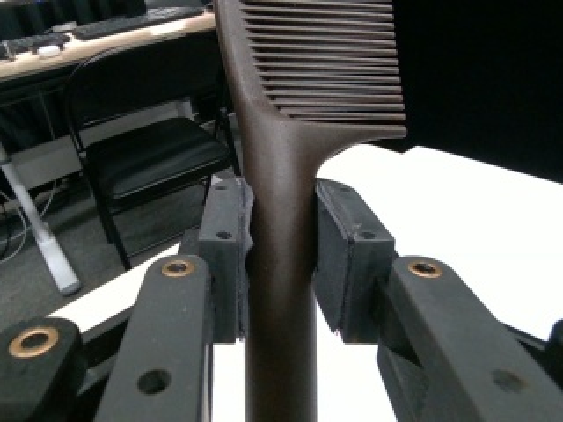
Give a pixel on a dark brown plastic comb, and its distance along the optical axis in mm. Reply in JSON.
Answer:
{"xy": [280, 201], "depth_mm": 100}

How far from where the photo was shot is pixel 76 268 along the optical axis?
137.5 centimetres

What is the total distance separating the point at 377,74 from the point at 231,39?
0.045m

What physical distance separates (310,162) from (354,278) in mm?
35

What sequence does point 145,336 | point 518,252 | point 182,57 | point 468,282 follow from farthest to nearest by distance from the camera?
point 182,57 → point 518,252 → point 468,282 → point 145,336

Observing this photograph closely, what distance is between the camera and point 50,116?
1511mm

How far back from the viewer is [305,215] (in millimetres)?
102

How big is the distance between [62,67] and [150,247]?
778mm

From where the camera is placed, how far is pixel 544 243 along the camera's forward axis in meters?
0.397

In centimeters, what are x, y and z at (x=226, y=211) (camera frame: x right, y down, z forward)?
(-1.3, 0.0, 8.9)

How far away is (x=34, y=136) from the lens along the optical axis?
156.0cm

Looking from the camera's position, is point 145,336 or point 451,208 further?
point 451,208

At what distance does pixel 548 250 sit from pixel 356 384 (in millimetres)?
248

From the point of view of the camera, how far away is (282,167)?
100 mm

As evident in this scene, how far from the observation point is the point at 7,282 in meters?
1.326

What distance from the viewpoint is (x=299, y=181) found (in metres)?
0.101

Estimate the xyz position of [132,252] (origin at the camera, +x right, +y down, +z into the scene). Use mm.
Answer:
(-581, 162, 1449)

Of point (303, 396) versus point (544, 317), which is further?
point (544, 317)
